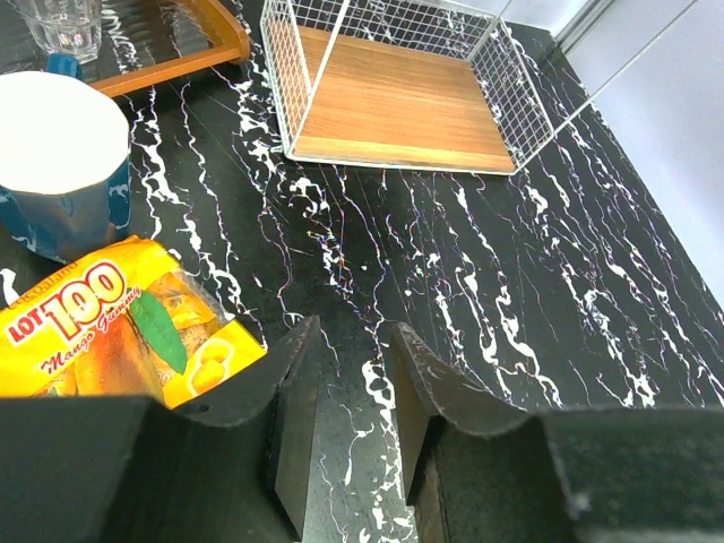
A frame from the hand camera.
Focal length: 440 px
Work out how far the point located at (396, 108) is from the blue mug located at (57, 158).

37.5cm.

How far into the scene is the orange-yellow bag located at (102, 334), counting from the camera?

25.9cm.

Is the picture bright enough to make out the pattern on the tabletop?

Yes, the lighting is bright and the white veins on the dark surface show up clearly.

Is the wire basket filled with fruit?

No, it looks empty.

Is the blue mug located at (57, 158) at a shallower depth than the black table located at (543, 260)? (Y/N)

Y.

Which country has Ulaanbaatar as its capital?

Ulaanbaatar is the capital of Mongolia.

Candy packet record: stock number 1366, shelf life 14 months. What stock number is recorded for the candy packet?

The candy packet's recorded stock number is 1366.

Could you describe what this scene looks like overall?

A dark gripper reaches over a black, white-veined marble-look surface. On the left are a bright packet of mango gummies, a blue mug with a pale interior, and a clear glass near a wooden piece. A white wire basket with a wooden base stands toward the back, near a pale wall.

